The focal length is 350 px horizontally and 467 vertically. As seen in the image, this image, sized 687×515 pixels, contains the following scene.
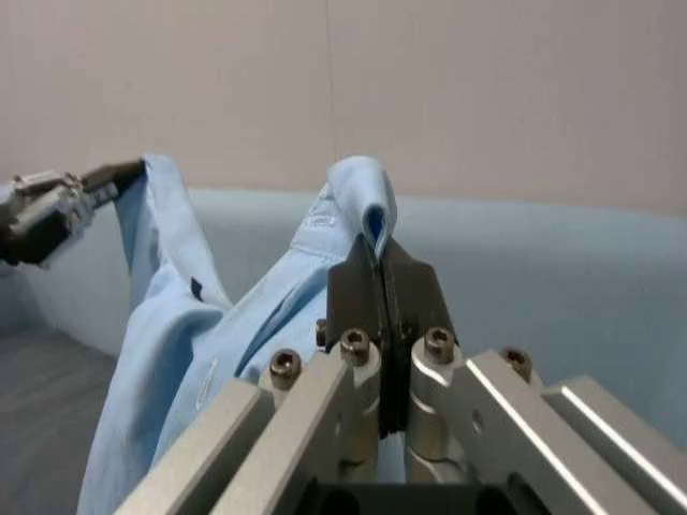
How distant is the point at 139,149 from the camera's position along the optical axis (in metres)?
0.926

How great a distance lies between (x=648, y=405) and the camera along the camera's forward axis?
472 mm

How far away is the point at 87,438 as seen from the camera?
0.749 m

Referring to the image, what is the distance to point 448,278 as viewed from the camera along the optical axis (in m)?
0.555

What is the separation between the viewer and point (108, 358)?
3.351 ft
